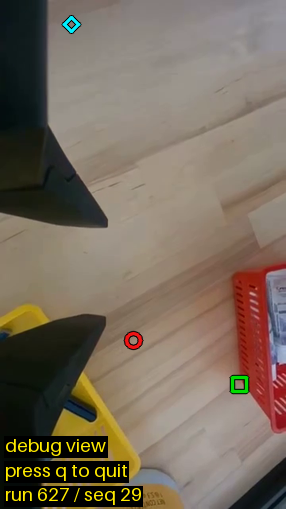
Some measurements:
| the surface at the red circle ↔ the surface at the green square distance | 13.8 cm. |
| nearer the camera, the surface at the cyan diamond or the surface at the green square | The surface at the cyan diamond. |
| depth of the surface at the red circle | 24.2 cm. |
